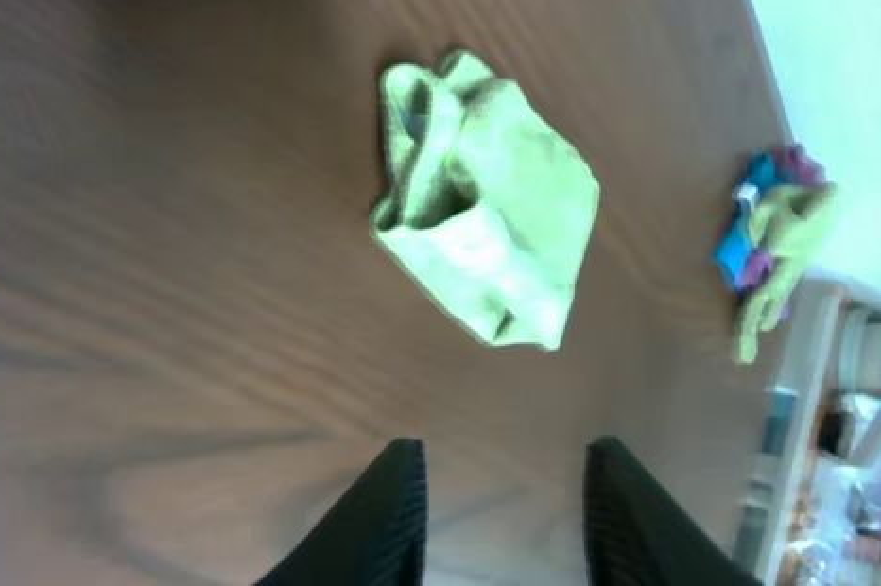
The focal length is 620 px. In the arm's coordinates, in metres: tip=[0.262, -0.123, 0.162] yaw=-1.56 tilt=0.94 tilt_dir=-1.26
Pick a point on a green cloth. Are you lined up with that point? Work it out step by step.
Green cloth: pixel (483, 218)
Spot straight below the gripper: (69, 278)
Error right in the picture ≈ 0.132 m
Error up in the picture ≈ 0.010 m
Picture right, in the arm's axes = (cos(yaw), sin(yaw)) = (cos(-1.56), sin(-1.56)) = (0.011, -1.000)
Picture up, in the arm's axes = (-sin(yaw), cos(yaw)) = (1.000, 0.011)
Move = error right · picture right + error up · picture up = 0.132 · (0.011, -1.000) + 0.010 · (1.000, 0.011) = (0.011, -0.132) m
Target = tip + move = (0.262, -0.123) + (0.011, -0.132) = (0.273, -0.255) m
Distance to move = √(0.011² + (-0.132)²) = 0.132 m
Lined up (within 0.02 m)? 0.132 ≥ 0.02, so no
